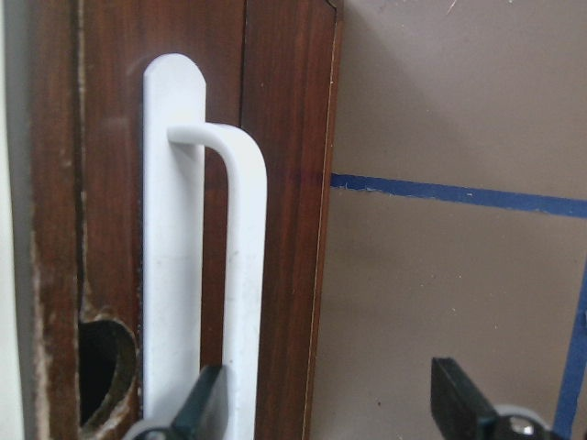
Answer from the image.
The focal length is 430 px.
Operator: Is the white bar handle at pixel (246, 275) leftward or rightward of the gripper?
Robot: left
